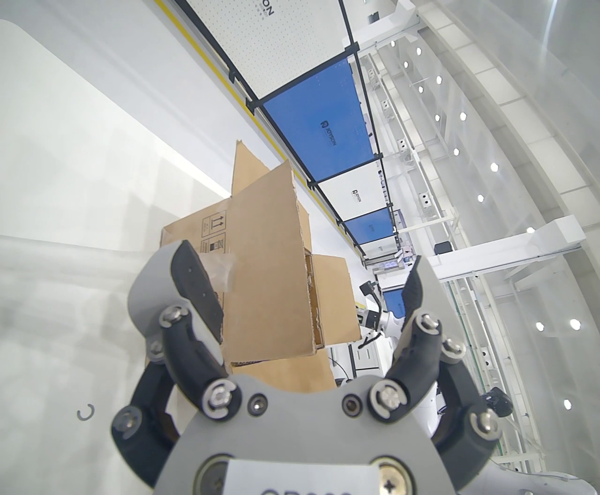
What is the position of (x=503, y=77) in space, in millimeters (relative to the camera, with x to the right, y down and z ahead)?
(4060, -3523, 4167)

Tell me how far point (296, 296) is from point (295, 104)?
8.518 ft

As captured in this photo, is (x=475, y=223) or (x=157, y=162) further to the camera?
(x=475, y=223)

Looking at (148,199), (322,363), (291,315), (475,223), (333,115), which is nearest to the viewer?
(291,315)

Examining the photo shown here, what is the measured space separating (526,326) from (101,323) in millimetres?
7444

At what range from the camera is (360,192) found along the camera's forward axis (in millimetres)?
3686

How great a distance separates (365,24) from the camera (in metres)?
5.436

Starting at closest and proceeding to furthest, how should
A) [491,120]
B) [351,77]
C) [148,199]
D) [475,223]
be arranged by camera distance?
[148,199] < [351,77] < [491,120] < [475,223]

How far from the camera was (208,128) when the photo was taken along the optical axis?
5.129ft

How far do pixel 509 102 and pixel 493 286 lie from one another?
4331mm

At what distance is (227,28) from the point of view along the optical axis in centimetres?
166.8

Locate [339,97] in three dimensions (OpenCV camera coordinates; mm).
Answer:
(336, -1551, 2273)

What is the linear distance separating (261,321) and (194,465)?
7.47 inches

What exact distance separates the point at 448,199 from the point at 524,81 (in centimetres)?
300.3

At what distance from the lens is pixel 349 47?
186.9 centimetres

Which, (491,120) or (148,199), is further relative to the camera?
(491,120)

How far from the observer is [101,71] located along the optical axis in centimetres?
92.9

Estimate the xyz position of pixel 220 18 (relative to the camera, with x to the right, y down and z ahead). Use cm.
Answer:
(-67.0, -176.0, 160.1)

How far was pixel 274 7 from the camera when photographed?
1.575m

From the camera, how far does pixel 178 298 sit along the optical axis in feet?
0.263

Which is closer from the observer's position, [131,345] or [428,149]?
[131,345]

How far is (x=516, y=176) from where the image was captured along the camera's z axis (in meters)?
4.311

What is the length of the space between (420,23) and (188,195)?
26.117ft
